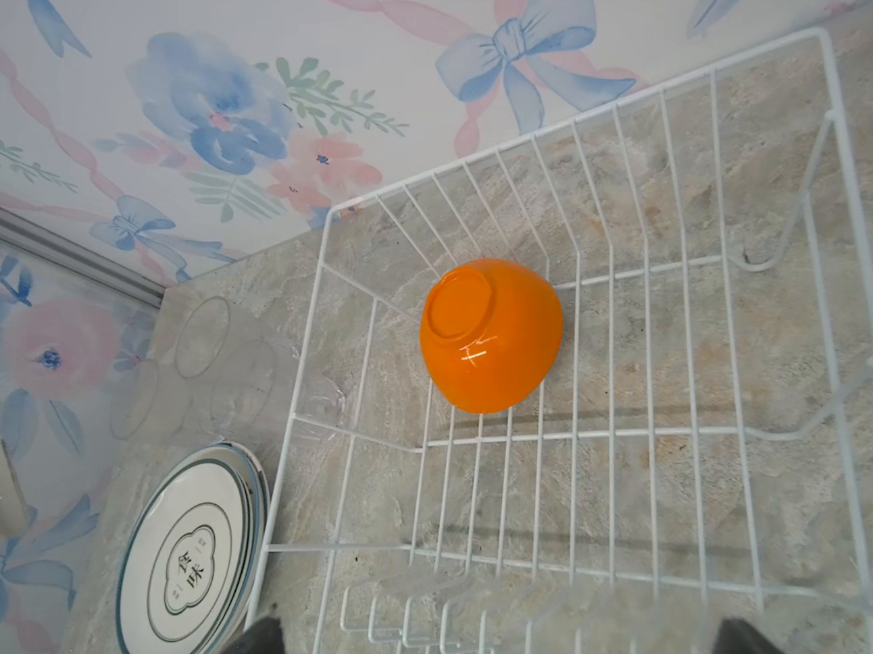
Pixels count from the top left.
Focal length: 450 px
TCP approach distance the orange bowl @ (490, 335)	227 millimetres.
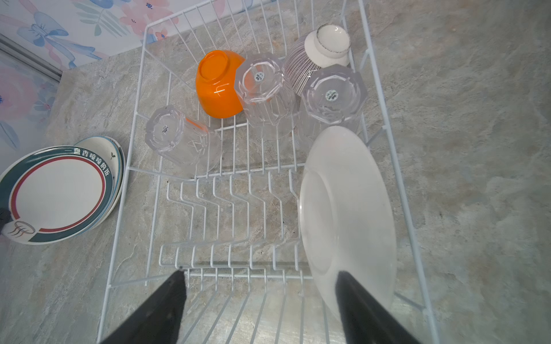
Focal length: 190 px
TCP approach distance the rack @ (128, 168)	187 millimetres.
